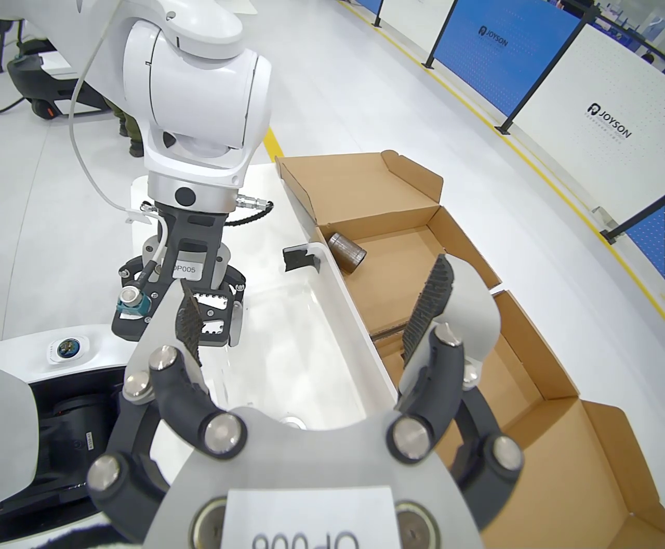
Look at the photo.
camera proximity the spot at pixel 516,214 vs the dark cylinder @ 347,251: dark cylinder @ 347,251
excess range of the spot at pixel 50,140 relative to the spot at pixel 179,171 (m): 1.19
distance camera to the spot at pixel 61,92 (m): 1.39
